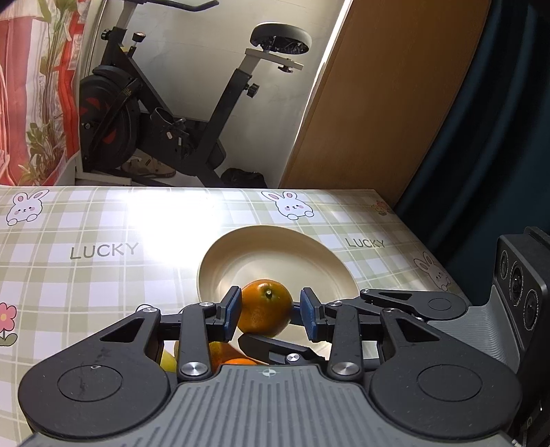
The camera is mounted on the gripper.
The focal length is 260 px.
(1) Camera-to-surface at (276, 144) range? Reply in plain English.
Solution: 49.8 inches.
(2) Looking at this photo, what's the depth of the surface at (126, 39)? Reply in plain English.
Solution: The depth is 26.3 inches.
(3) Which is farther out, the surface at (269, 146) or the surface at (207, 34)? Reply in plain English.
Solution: The more distant is the surface at (269, 146).
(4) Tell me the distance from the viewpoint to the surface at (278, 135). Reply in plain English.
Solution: Somewhere near 48.6 inches.
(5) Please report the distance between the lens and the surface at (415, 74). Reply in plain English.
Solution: Close to 16.4 inches.
